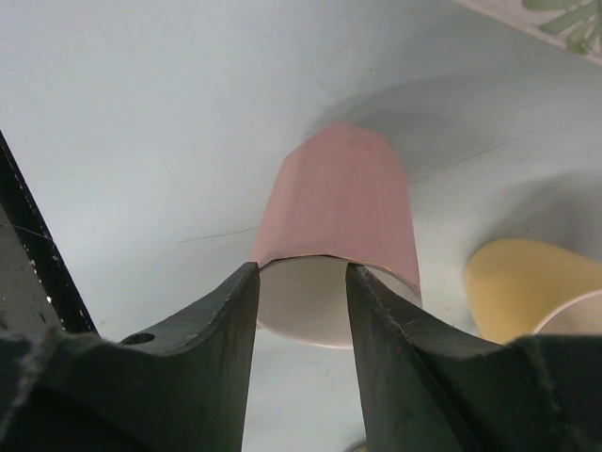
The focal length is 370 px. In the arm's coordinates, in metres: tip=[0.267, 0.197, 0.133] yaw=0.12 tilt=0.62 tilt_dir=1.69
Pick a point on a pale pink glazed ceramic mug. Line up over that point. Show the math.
Pale pink glazed ceramic mug: at (337, 211)
Going straight down, the gripper lands at: (302, 256)
Gap right in the image ≈ 0.015 m
Gap up in the image ≈ 0.021 m
Image right, in the arm's axes = (cos(yaw), sin(yaw)) = (cos(0.12), sin(0.12)) = (0.993, 0.120)
Image up, in the arm's axes = (-sin(yaw), cos(yaw)) = (-0.120, 0.993)
Move = gap right * image right + gap up * image up = 0.015 * (0.993, 0.120) + 0.021 * (-0.120, 0.993) = (0.012, 0.023) m
Target = tip + move = (0.267, 0.197) + (0.012, 0.023) = (0.279, 0.220) m
Distance to move = sqrt(0.012^2 + 0.023^2) = 0.026 m
Already lined up (within 0.02 m)? 0.026 >= 0.02, so no
